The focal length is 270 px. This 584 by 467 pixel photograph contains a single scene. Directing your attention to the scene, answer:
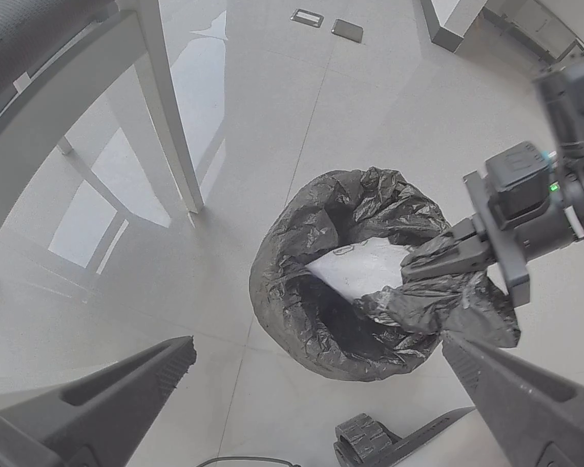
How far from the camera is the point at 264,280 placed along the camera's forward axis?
10.11 inches

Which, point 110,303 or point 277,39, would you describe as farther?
point 277,39

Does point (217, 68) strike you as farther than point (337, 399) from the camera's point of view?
Yes

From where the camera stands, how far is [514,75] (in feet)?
3.648

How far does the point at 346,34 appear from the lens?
0.849 meters

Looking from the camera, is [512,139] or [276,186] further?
[512,139]

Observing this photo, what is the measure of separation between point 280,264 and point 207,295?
26.3 cm

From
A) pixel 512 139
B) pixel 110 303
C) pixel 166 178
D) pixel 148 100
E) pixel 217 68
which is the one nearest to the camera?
pixel 148 100

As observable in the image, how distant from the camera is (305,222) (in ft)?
0.937

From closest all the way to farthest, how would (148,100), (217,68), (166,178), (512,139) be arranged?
(148,100)
(166,178)
(217,68)
(512,139)

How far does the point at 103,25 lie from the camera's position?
13.6cm

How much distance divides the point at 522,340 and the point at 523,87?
148.2 centimetres

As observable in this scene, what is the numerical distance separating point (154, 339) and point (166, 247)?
6.66 inches

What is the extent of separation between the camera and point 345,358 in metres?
0.239

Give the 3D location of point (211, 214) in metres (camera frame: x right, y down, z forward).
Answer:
(-0.161, -0.036, 0.518)

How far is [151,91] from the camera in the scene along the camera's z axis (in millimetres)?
230

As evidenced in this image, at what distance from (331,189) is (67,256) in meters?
0.512

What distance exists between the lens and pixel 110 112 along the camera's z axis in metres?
0.553

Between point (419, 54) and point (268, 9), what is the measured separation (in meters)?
0.661

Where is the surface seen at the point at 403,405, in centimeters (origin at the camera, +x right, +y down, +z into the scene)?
(21.5, 34.5, 45.1)

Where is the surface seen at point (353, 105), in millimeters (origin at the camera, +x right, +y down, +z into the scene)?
(174, -367, 699)

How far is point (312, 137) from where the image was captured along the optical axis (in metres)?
0.630

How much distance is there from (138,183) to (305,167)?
0.369 m
